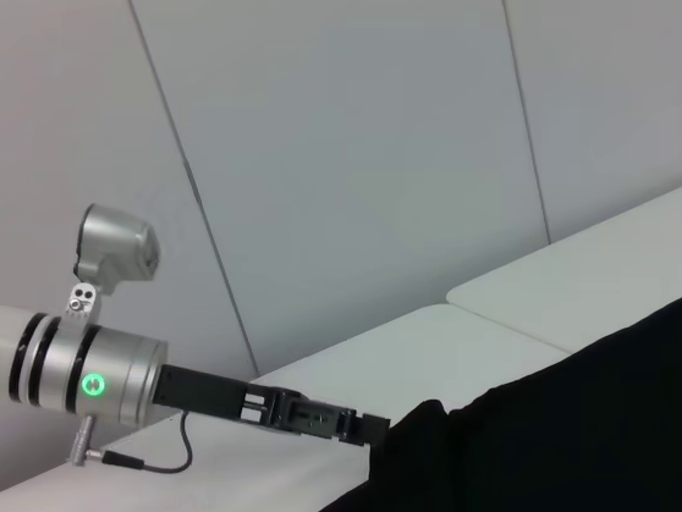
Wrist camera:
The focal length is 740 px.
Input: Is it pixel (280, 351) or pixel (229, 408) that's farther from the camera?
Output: pixel (280, 351)
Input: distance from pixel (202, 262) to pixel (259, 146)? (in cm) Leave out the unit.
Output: 13.3
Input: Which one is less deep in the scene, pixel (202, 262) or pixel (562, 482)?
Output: pixel (562, 482)
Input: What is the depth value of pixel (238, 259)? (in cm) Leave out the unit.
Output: 77.8
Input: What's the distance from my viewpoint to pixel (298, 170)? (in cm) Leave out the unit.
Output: 77.9
